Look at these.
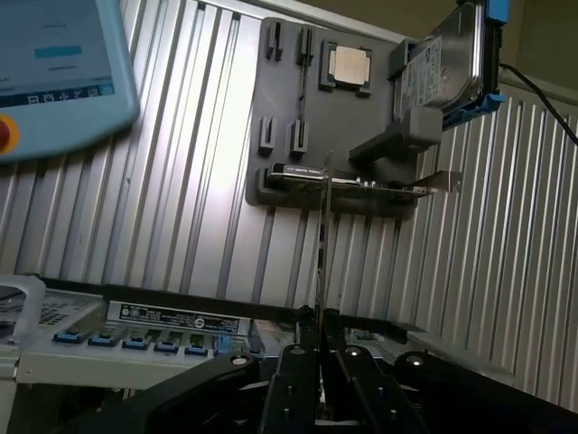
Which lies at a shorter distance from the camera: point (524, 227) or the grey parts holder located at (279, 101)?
grey parts holder located at (279, 101)
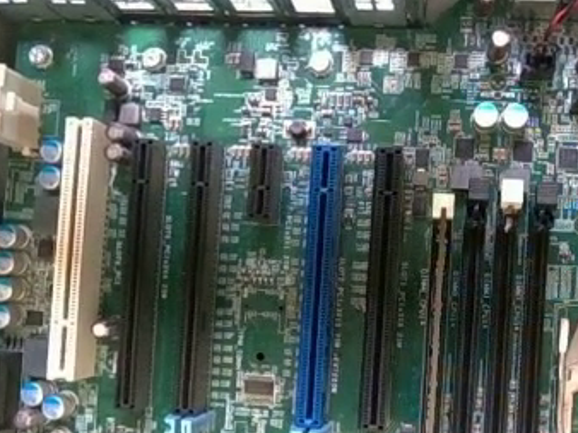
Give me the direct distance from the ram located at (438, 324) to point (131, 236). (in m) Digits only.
0.105
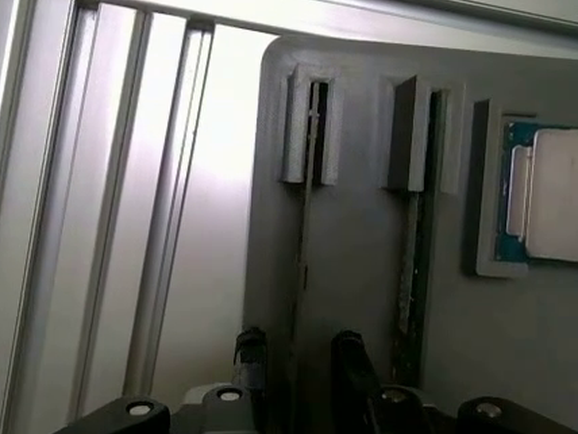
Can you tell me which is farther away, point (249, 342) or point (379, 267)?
point (379, 267)
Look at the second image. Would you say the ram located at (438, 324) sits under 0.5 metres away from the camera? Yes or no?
yes
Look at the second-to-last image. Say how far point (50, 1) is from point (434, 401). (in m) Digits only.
0.182
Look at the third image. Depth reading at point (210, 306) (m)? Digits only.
0.188
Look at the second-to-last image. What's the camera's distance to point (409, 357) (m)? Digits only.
0.214
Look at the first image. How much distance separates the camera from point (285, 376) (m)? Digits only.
0.094
